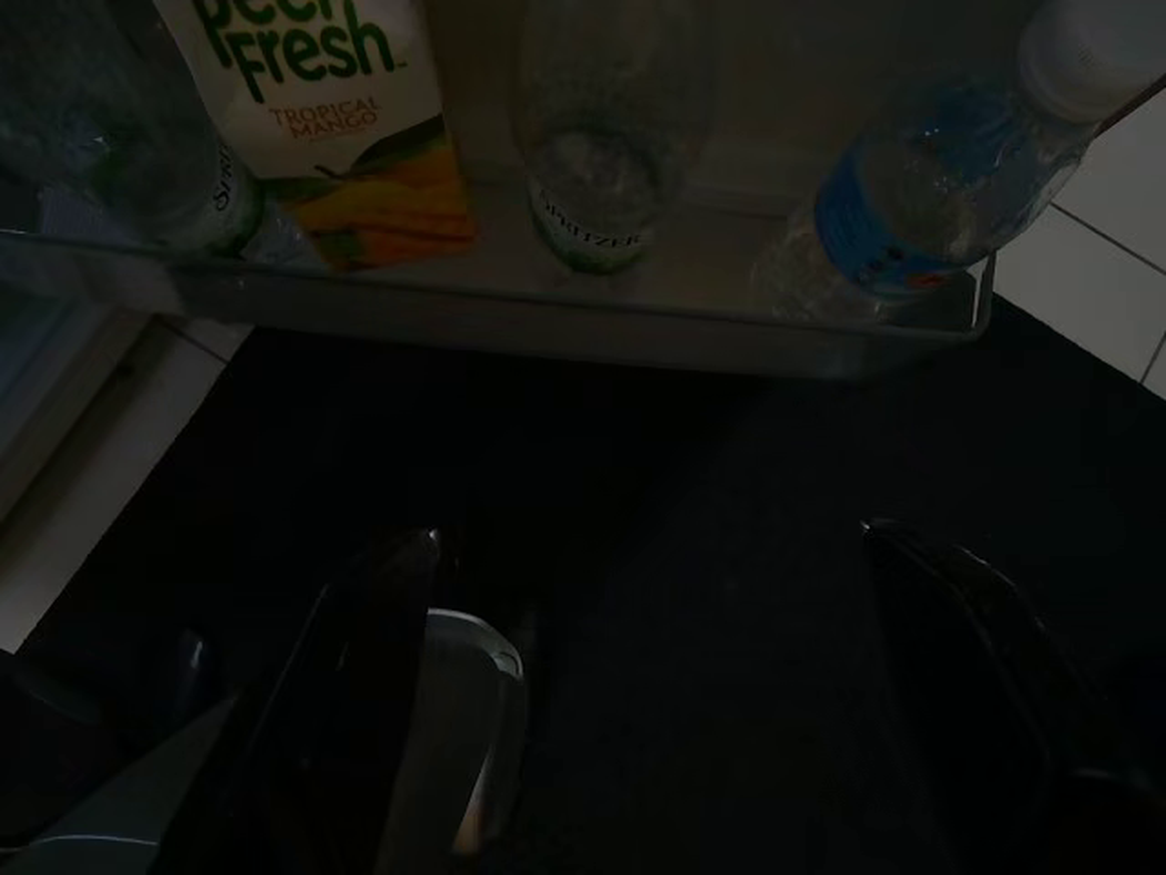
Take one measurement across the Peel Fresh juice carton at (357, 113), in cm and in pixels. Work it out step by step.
Real size: about 6.2 cm
Edges: (230, 144), (437, 94)
Apparent size = sqrt((437 - 230)^2 + (144 - 94)^2) = 213 px
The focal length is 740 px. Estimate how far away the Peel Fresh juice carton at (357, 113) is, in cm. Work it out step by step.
Depth = focal length * real size / apparent size = 740 * 6.2 / 213 = 21.5 cm
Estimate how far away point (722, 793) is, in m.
0.583
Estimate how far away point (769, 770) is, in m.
0.589
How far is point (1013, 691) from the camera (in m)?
0.069
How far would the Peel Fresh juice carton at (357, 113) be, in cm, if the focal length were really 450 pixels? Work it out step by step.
Depth = focal length * real size / apparent size = 450 * 6.2 / 213 = 13.1 cm
